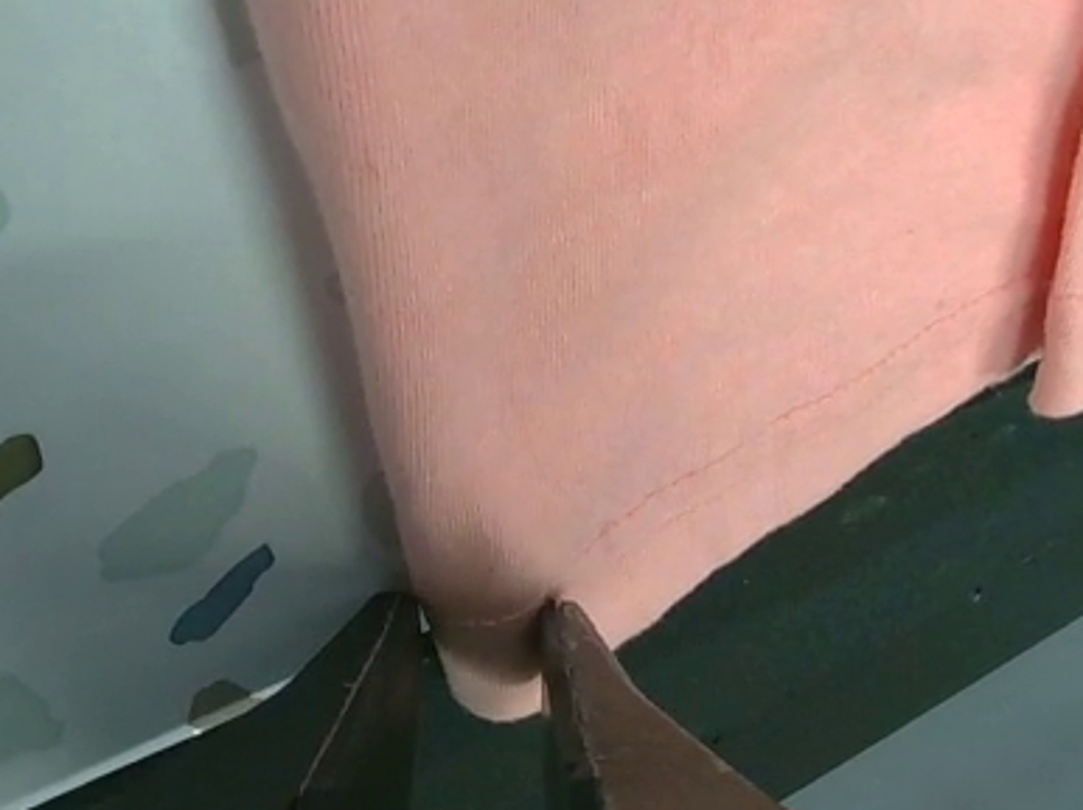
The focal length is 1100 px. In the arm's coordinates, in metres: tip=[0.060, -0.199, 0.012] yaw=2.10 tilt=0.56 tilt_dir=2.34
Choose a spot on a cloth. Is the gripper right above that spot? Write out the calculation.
Cloth: at (747, 102)
Where the gripper would land: (476, 615)
Error right in the picture ≈ 0.037 m
Error up in the picture ≈ 0.064 m
Picture right, in the arm's axes = (cos(yaw), sin(yaw)) = (cos(2.10), sin(2.10)) = (-0.505, 0.863)
Picture up, in the arm's axes = (-sin(yaw), cos(yaw)) = (-0.863, -0.505)
Move = error right × picture right + error up × picture up = 0.037 × (-0.505, 0.863) + 0.064 × (-0.863, -0.505) = (-0.074, 0.000) m
Goal = tip + move = (0.060, -0.199) + (-0.074, 0.000) = (-0.014, -0.199) m
Distance to move = √((-0.074)² + 0.000²) = 0.074 m
Lined up (within 0.02 m)? 0.074 ≥ 0.02, so no
